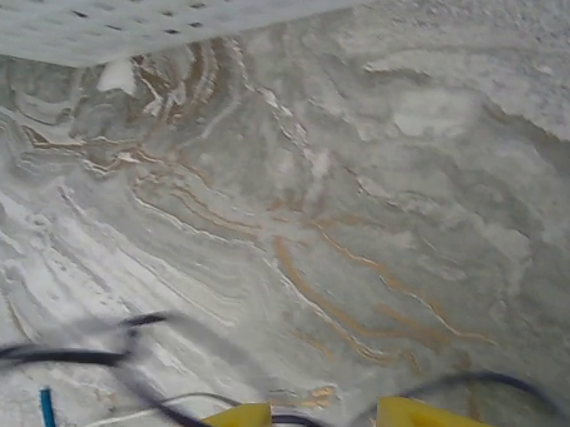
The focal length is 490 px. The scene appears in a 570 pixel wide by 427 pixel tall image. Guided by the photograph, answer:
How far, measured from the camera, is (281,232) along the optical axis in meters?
0.157

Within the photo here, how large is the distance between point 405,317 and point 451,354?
0.016 m

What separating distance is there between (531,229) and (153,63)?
0.152 metres

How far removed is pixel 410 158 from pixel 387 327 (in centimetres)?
4.9

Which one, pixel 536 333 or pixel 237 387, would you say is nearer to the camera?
pixel 536 333

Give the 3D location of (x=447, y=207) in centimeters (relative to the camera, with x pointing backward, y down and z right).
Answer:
(-13.2, -0.2, 4.5)

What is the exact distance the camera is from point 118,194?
196 mm

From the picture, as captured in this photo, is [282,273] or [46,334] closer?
[282,273]

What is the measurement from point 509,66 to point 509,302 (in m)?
0.064

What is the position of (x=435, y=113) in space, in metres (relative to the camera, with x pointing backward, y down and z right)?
(-0.139, -0.029, 0.043)

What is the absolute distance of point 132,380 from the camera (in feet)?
0.578

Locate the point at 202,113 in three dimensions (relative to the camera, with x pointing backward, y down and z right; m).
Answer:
(-0.182, -0.036, -0.030)

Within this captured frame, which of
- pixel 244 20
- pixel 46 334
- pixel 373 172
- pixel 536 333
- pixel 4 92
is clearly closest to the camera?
pixel 536 333

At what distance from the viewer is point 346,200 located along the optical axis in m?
0.147

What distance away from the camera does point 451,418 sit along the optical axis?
78mm

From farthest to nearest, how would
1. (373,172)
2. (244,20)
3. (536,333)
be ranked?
(244,20) > (373,172) > (536,333)

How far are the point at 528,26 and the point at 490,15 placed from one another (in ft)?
0.036

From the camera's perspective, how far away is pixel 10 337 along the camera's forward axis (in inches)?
8.39

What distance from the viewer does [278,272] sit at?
0.507 ft

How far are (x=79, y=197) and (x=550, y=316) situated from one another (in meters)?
0.178

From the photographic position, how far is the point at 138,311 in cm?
18.0

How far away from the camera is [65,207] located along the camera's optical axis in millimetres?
210
